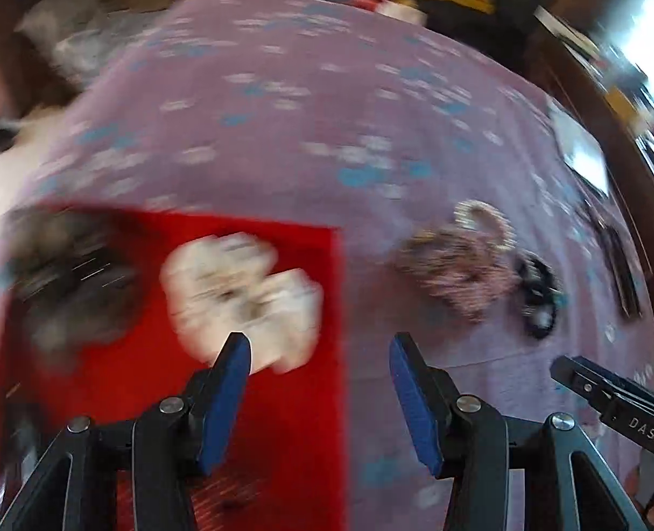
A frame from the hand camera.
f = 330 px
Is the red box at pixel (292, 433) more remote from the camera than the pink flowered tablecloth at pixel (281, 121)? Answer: no
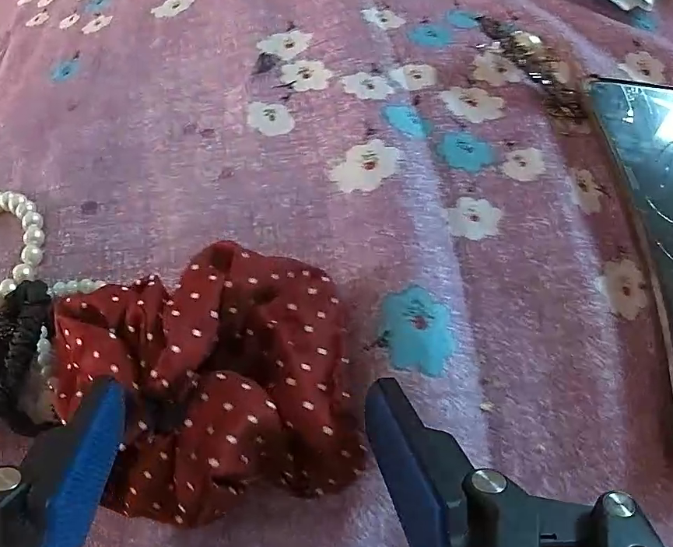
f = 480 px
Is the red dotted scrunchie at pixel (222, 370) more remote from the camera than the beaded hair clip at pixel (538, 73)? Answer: no
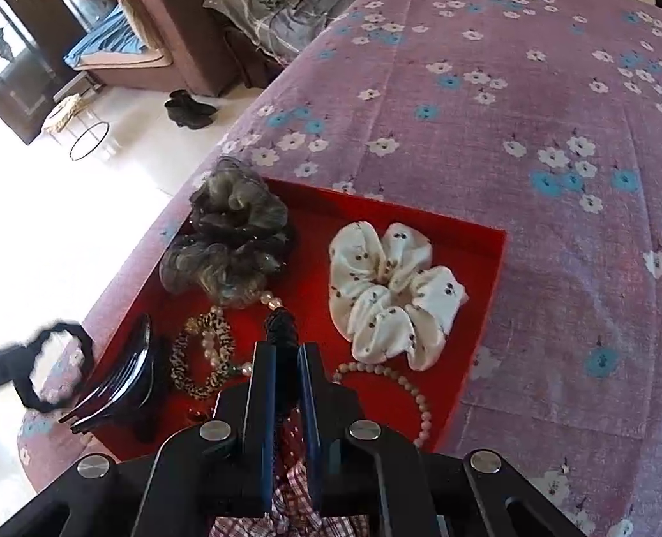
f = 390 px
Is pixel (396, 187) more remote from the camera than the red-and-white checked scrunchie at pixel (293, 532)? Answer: yes
